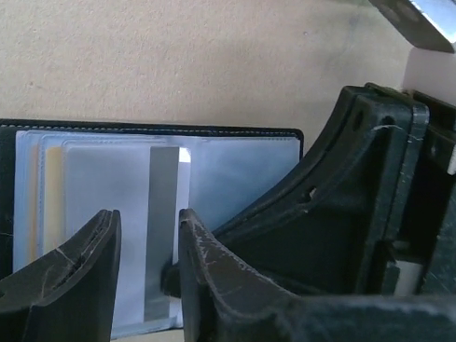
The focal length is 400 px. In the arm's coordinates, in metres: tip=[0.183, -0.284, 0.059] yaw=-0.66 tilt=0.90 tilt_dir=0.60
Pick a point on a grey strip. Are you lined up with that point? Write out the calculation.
Grey strip: pixel (164, 156)
Spot straight below the gripper: (116, 204)
Gap right in the image: about 0.023 m
Gap up in the image: about 0.023 m
Image right, in the arm's axes = (cos(yaw), sin(yaw)) = (cos(-0.66), sin(-0.66)) = (0.790, -0.613)
Image up, in the arm's axes = (-sin(yaw), cos(yaw)) = (0.613, 0.790)
Move = gap right * image right + gap up * image up = 0.023 * (0.790, -0.613) + 0.023 * (0.613, 0.790) = (0.032, 0.004) m
Goal = tip + move = (0.183, -0.284) + (0.032, 0.004) = (0.215, -0.280) m
Length of the move = sqrt(0.032^2 + 0.004^2) = 0.032 m
Lined up (within 0.02 m)? 0.032 >= 0.02, so no
